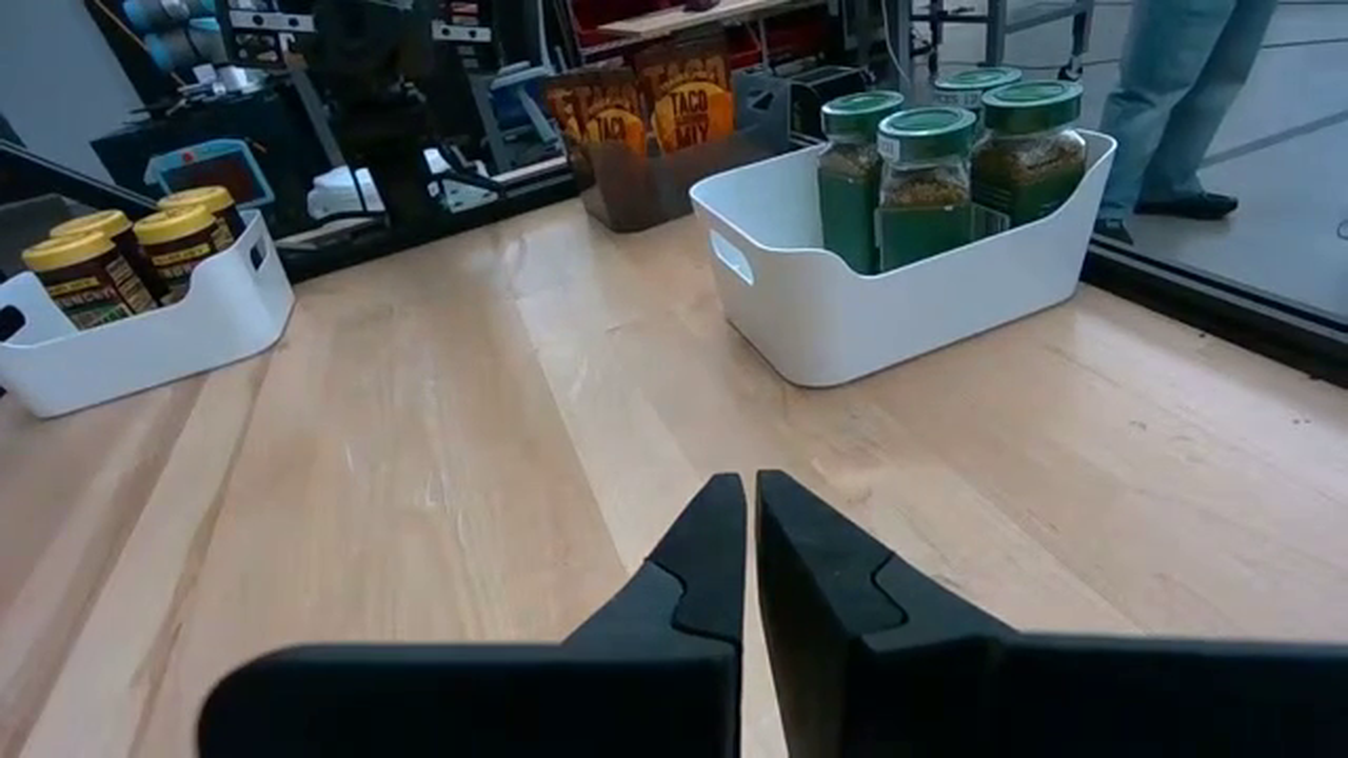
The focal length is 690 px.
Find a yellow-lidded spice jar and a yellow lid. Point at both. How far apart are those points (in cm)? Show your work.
Yellow-lidded spice jar: pixel (95, 287), depth ≈ 47.8 cm
Yellow lid: pixel (64, 251), depth ≈ 46.3 cm
Offset across the image ≈ 2.4 cm
Depth offset = 47.8 − 46.3 = 1.5 cm
Straight-line distance = √(offset across the image² + depth offset²) = √(2.4² + 1.5²) = 2.8 cm
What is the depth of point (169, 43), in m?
2.285
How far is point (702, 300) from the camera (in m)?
0.460
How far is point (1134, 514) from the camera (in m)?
0.250
